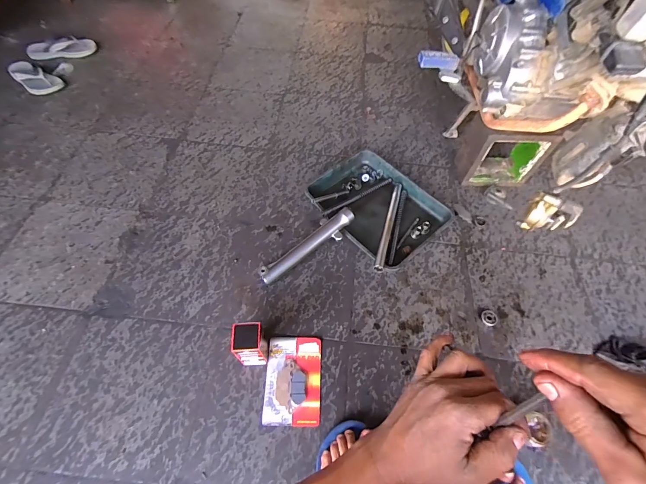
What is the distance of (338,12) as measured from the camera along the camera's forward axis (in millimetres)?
1514

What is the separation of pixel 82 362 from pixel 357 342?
1.966 feet

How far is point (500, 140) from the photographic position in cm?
83.3

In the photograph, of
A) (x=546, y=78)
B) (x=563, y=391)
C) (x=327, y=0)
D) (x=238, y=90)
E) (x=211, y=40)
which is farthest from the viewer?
(x=327, y=0)

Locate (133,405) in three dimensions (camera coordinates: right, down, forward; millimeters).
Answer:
(-386, 334, 653)

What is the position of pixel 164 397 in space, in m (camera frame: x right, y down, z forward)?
(-0.326, 0.319, 0.658)

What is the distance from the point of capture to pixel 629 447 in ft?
0.59

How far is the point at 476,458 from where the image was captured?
25.8 cm

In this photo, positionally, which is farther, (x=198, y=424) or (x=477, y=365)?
(x=198, y=424)

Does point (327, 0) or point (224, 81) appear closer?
point (224, 81)

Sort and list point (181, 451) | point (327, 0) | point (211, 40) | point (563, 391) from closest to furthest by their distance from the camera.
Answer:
point (563, 391)
point (181, 451)
point (211, 40)
point (327, 0)

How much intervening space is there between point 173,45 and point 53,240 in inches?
36.73

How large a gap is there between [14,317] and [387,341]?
853 millimetres

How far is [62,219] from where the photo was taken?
850 millimetres

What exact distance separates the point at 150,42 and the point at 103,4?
416 millimetres

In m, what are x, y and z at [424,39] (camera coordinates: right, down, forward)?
(0.462, -0.919, 1.453)

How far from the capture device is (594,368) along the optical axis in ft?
0.63

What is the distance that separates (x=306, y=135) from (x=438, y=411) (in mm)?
957

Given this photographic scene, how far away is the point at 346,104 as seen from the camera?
3.839 ft

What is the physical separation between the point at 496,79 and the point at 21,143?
135.3cm

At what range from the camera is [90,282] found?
2.521ft

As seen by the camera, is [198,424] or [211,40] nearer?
[198,424]

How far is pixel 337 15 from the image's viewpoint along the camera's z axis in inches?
59.07
